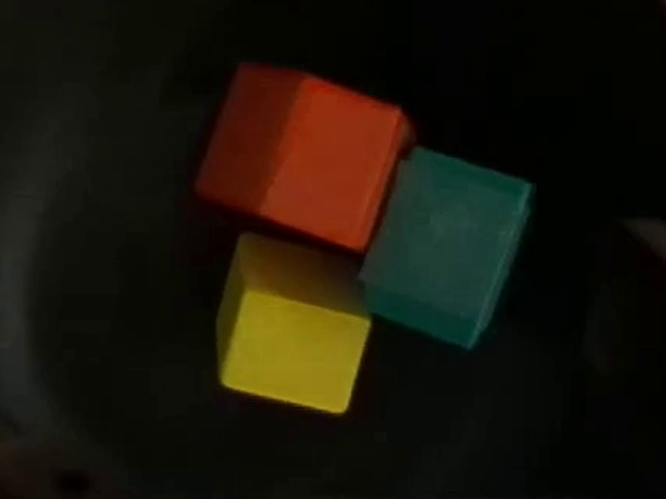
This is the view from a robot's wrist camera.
> Estimate the camera's range to the spot at [432, 178]. Report lengths in cm. A rough figure will do.
23
> Estimate the camera's range to the spot at [275, 279]. Report lengths in cm. A rough figure will do.
23
> Estimate the camera's range to the spot at [320, 459]. Report lengths in cm. A rough figure will do.
26
> Estimate the camera's range to the spot at [559, 401]. Report lengths in cm. A rough figure will do.
26
> Estimate the camera's range to the spot at [309, 376]. Report lengths in cm. A rough figure will do.
24
> Estimate the camera's range to the spot at [498, 462]. Report lengths in cm. A rough figure will do.
26
